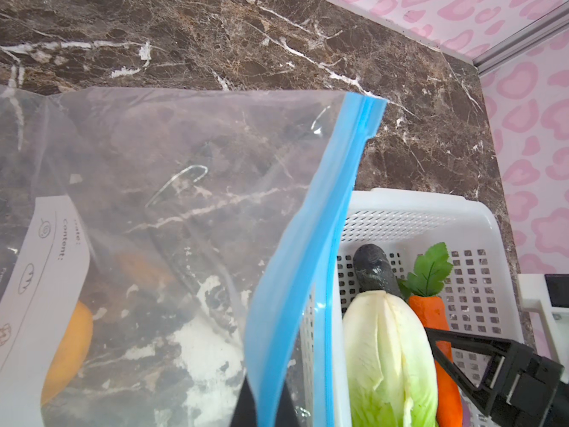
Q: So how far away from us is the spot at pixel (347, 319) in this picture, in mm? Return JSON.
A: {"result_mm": 295}
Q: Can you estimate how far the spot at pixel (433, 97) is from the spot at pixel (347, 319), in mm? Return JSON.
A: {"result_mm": 445}
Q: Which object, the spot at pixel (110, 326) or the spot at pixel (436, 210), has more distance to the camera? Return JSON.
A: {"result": "spot at pixel (436, 210)"}
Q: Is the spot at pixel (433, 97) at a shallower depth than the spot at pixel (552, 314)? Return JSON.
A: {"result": false}
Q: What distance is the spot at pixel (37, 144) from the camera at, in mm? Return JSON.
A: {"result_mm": 223}
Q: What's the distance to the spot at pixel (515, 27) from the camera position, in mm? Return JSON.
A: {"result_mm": 618}
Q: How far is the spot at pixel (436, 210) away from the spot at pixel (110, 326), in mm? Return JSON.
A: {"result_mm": 328}
